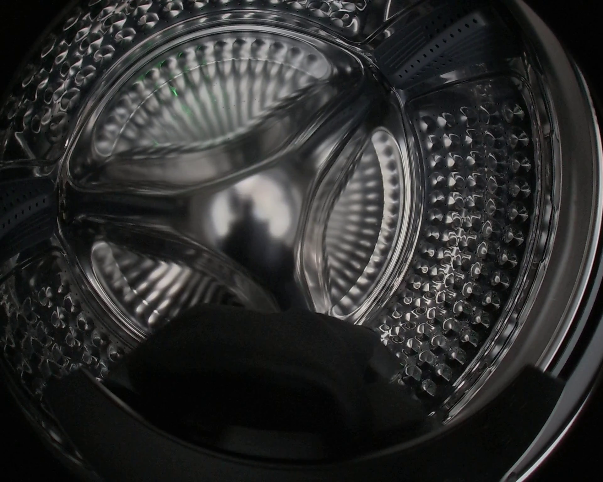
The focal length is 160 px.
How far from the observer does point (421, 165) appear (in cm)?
20.2

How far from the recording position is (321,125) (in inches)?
5.57

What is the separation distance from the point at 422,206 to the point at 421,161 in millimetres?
70

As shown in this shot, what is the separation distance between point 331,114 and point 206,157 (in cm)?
13.2

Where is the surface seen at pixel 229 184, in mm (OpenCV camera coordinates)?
(-57, -45, 120)

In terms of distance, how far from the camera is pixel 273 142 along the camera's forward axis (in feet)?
0.409

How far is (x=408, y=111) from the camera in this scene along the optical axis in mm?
174

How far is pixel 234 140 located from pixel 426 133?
0.257m

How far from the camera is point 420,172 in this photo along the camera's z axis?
207 millimetres

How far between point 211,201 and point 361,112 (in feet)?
0.645

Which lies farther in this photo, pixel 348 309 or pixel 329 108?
pixel 348 309

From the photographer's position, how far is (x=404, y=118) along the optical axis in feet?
0.603

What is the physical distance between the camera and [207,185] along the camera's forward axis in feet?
0.377

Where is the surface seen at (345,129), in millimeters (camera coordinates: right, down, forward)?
(50, -122, 154)

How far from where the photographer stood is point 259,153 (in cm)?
12.2

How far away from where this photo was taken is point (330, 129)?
0.146 meters

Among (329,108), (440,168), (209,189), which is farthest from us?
(440,168)

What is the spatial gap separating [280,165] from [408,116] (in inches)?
8.76

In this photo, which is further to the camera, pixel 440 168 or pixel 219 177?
pixel 440 168

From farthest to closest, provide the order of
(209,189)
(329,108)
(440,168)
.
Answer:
(440,168) > (329,108) > (209,189)

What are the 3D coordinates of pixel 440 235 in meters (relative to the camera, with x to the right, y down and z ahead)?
(0.210, -0.008, 0.198)

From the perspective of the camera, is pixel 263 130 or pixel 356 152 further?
pixel 356 152

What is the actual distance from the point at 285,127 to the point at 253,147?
0.116 ft
